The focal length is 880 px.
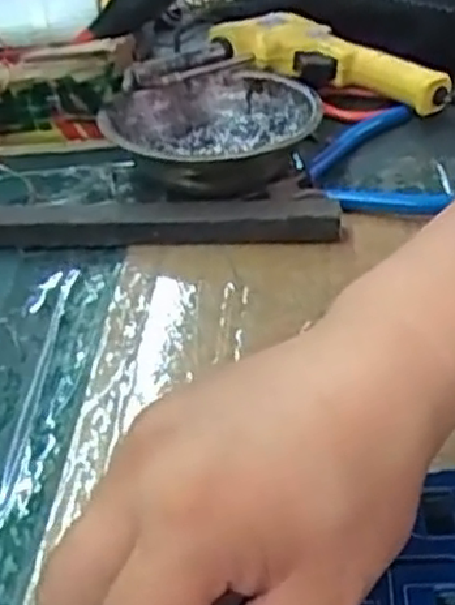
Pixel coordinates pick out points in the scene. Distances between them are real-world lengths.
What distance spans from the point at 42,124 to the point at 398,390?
0.390 meters

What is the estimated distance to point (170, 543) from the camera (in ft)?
0.725

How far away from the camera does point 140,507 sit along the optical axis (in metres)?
0.227

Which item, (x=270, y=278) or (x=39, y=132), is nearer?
(x=270, y=278)

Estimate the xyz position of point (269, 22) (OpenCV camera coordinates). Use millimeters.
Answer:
(29, -191, 613)

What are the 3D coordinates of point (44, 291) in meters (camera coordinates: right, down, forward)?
(-0.092, -0.005, 0.461)

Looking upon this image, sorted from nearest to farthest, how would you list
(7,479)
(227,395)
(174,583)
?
1. (174,583)
2. (227,395)
3. (7,479)

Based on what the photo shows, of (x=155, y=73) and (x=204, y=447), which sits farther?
(x=155, y=73)

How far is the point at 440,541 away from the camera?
300 millimetres

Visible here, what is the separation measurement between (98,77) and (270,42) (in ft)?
0.388

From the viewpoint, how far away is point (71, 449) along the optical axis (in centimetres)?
37.8

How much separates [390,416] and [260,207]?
0.264 meters

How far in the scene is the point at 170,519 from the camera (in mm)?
222

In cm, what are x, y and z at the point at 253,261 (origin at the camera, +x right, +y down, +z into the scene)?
(1.4, -2.1, 46.6)

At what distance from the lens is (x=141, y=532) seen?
22.5 cm

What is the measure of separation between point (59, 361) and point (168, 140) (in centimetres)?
19.3

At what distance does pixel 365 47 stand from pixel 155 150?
15.7 centimetres

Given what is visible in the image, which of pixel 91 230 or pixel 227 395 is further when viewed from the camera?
pixel 91 230

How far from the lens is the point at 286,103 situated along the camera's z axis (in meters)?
0.555

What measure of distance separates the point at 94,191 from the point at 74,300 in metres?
0.106

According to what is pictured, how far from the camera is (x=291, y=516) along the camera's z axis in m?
0.222

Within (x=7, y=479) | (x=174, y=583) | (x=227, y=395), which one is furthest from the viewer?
(x=7, y=479)

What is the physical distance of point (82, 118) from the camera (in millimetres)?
564
